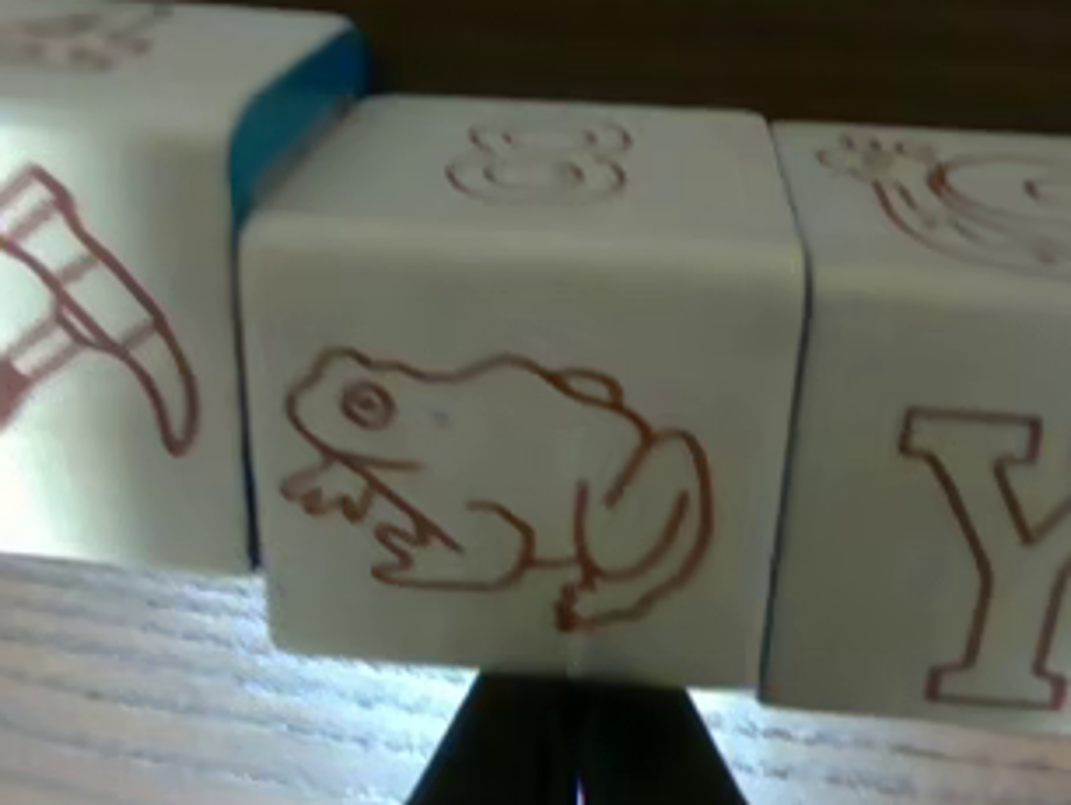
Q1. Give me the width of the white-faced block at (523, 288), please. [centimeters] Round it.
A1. Approximately 3 centimeters.

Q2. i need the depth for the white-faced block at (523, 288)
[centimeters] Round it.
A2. Roughly 6 centimeters from the viewpoint.

